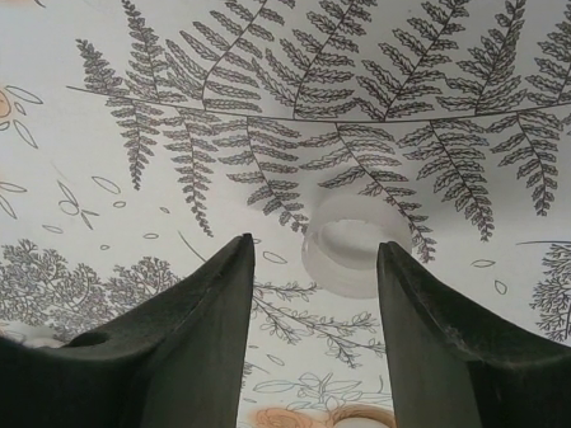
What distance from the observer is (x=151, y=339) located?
0.077m

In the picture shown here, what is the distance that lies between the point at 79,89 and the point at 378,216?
94 millimetres

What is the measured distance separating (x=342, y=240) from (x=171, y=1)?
0.279 ft

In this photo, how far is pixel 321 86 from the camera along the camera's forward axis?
0.418 ft

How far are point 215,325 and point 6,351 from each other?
5.7cm

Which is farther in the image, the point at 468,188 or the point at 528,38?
the point at 468,188

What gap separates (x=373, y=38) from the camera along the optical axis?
11.6 cm

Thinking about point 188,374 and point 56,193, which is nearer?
point 188,374

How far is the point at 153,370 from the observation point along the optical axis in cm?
6.2

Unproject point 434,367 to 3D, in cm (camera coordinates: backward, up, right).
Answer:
(-7.3, -2.2, 2.2)

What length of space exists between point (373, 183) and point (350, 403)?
0.118 metres

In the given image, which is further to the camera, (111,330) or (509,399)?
(111,330)

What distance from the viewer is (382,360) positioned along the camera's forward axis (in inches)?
7.71

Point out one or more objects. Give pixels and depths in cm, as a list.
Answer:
- white cap (350, 241): 15.9 cm

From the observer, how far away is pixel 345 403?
8.67 inches

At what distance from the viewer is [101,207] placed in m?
0.174

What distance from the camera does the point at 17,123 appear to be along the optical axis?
0.158 meters

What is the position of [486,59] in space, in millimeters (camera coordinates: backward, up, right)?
(-113, 37, 48)
